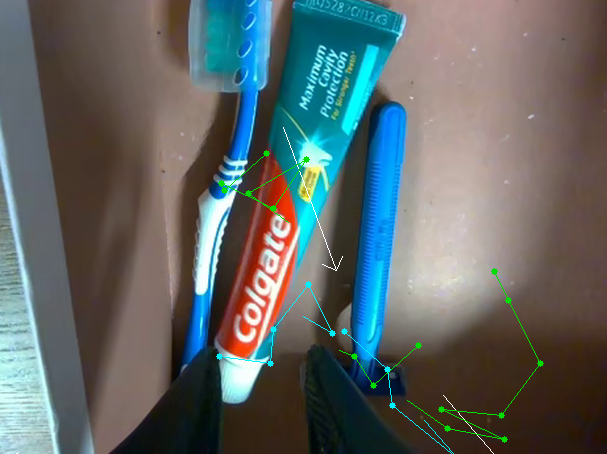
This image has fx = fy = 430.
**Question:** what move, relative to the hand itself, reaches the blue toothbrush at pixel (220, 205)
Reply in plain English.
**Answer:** The end effector reaches the blue toothbrush at pixel (220, 205) with its fingertips after moving 0.6 in to the left, 0.4 in up and 2.5 in forward.

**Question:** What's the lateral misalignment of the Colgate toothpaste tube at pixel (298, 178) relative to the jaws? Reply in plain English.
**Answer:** Laterally, the Colgate toothpaste tube at pixel (298, 178) lies away from the gripper tips by 0.4 in to the right.

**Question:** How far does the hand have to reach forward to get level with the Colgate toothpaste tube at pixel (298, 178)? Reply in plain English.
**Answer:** The axial distance from the jaws to the Colgate toothpaste tube at pixel (298, 178) is 2.3 in.

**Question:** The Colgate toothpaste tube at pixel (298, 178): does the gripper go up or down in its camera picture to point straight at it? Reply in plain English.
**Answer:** In the camera picture, the jaws need to travel toward the Colgate toothpaste tube at pixel (298, 178) by going up.

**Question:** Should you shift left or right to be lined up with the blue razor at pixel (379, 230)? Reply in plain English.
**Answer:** To line up with the blue razor at pixel (379, 230), the gripper must shift right.

